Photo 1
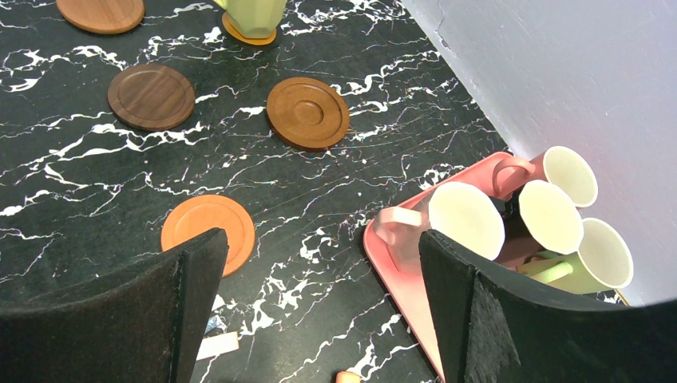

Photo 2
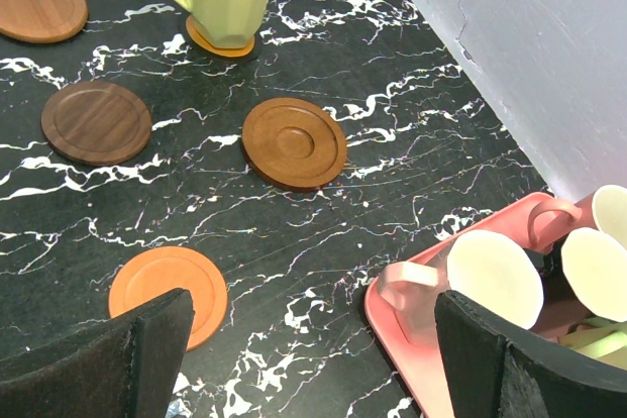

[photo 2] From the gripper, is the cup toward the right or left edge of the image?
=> Right.
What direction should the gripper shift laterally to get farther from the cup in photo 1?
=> Left.
